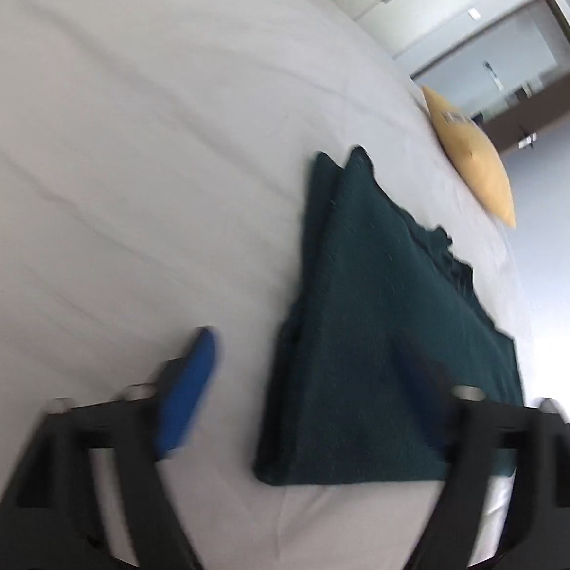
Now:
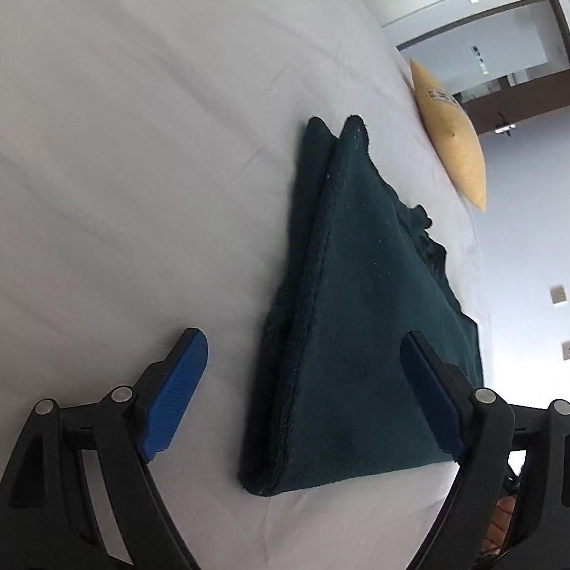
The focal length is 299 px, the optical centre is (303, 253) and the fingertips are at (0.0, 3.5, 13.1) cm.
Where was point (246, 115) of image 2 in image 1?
[256, 156]
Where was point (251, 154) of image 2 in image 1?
[261, 189]
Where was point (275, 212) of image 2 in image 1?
[287, 237]
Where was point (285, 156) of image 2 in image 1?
[294, 189]
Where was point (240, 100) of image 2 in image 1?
[250, 144]
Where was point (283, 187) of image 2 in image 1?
[294, 216]
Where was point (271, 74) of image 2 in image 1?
[276, 117]
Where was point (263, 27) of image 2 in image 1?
[267, 76]
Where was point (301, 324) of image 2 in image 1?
[312, 330]
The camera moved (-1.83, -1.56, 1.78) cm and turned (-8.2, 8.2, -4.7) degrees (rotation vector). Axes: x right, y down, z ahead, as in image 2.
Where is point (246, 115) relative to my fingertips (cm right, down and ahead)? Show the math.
In image 1: (256, 156)
Lens distortion: too large to triangulate
Depth by eye ≈ 15.3 cm
Right of the camera ≈ -3.2 cm
Down from the camera ≈ -7.7 cm
From the fingertips = (right, down, depth) - fingertips = (-3.2, -7.7, 15.3) - (0.0, 3.5, 13.1) = (-3.2, -11.2, 2.2) cm
Would the fingertips close on that exact spot? no
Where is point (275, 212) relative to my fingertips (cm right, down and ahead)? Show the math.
In image 1: (287, 237)
Lens distortion: small
Corrected for the turn = (287, 237) rotated by (8.2, -8.2, 4.7) degrees = (246, 190)
Shift in x = 246 - 275 = -29 px
Pixels from centre = 246 - 303 = -57 px
Depth = (focal length × move right - pixels from centre × move ahead) / shift = (299 × (-1.83) - (-57) × 1.78) / (-29) = (-547.17 - (-101.46)) / (-29) = -445.71 / (-29) = 15.4 cm
Right of the camera = (x - centre x) × depth / focal length = (275 - 303) × 15.4 / 299 = -1.4 cm
Down from the camera = (y - centre y) × depth / focal length = (212 - 253) × 15.4 / 299 = -2.1 cm
From the fingertips = (right, down, depth) - fingertips = (-1.4, -2.1, 15.4) - (0.0, 3.5, 13.1) = (-1.4, -5.6, 2.3) cm
Would the fingertips close on that exact spot? no
